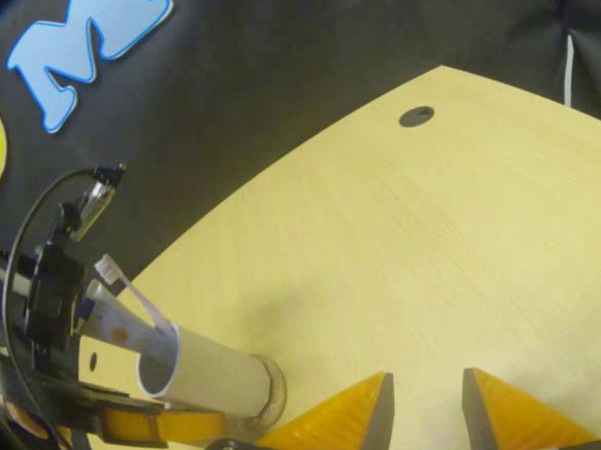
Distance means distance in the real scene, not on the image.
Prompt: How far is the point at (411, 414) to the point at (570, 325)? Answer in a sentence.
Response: The segment joining the point at (411, 414) and the point at (570, 325) has a length of 145 millimeters.

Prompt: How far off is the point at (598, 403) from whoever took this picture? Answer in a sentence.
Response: The depth of the point at (598, 403) is 126 millimeters.

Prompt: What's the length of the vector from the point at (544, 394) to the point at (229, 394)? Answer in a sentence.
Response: The segment joining the point at (544, 394) and the point at (229, 394) has a length of 247 millimeters.

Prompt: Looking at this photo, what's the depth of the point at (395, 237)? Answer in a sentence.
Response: The image puts the point at (395, 237) at a depth of 334 millimeters.

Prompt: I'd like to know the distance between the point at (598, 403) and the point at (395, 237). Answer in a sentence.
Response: The real-world distance between the point at (598, 403) and the point at (395, 237) is approximately 255 millimeters.

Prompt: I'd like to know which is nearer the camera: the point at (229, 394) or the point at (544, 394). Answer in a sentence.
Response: Looking at the point at (229, 394) and the point at (544, 394), what sits nearer the lens is the point at (544, 394).

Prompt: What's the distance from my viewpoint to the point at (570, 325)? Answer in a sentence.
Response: The point at (570, 325) has a depth from the camera of 174 millimeters.

